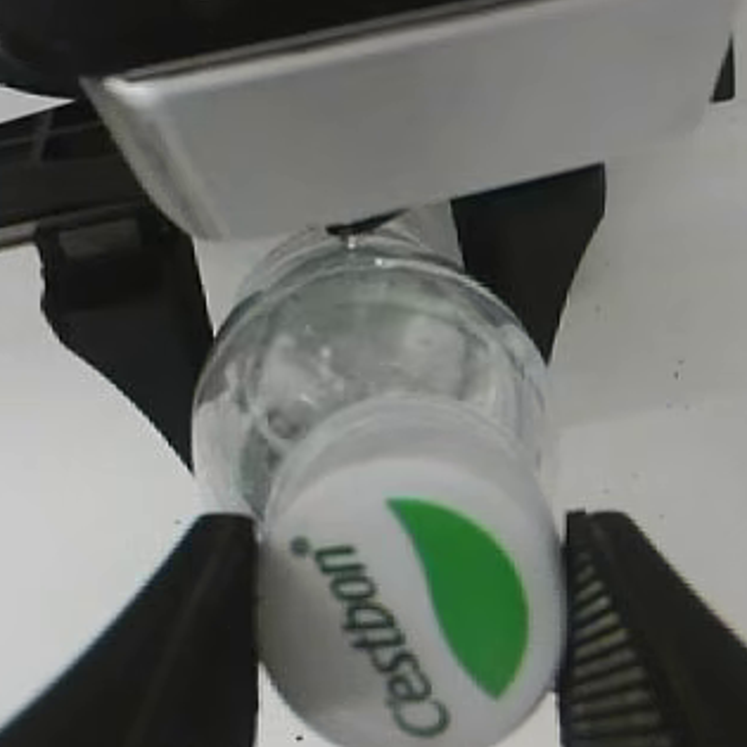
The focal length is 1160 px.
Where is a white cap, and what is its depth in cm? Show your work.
Location: (411, 613)
Endpoints: (259, 582), (563, 582)
Apparent size = 563 − 259 = 304 px
True size ≈ 2.9 cm
Distance = focal length × true size / apparent size = 1160 × 2.9 / 304 = 11.1 cm
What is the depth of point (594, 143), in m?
0.13
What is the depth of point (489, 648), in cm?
10.9
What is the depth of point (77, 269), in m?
0.20
